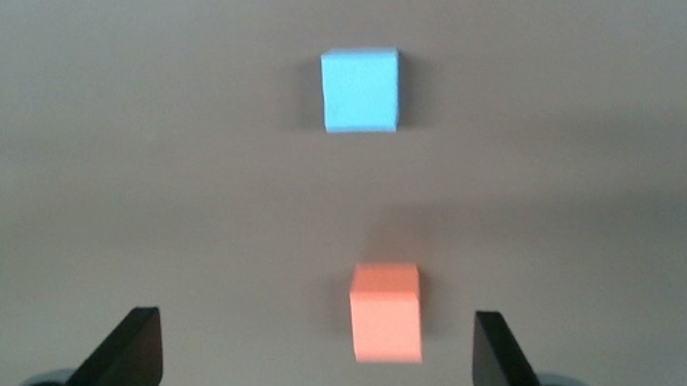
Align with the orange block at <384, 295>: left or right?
right
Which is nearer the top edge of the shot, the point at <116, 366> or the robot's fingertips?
the robot's fingertips
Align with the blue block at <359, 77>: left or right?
right
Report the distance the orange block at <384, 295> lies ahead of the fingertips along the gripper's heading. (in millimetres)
303 millimetres
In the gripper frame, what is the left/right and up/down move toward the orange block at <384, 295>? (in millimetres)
right by 37 millimetres / down by 126 millimetres
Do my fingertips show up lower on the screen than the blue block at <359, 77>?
yes
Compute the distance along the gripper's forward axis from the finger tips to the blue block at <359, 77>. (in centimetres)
28.1 centimetres
